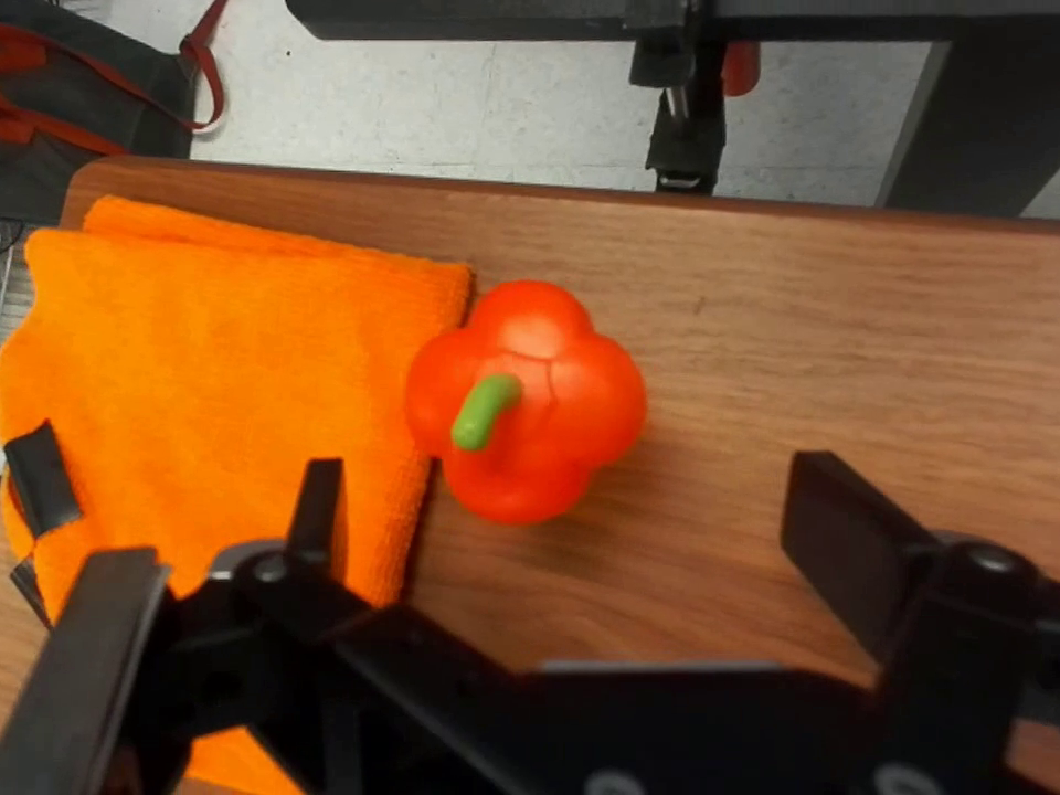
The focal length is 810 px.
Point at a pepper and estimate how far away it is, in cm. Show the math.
Pixel: (536, 402)
Opposite edges: (445, 477), (597, 332)
Span in the image = √((597 − 445)² + (477 − 332)²) = 210 px
Physical span ≈ 4.6 cm
Depth = focal length × physical span ÷ span in the image = 810 × 4.6 ÷ 210 = 17.7 cm
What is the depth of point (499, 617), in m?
0.229
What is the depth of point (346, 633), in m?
0.093
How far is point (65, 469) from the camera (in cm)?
26.7
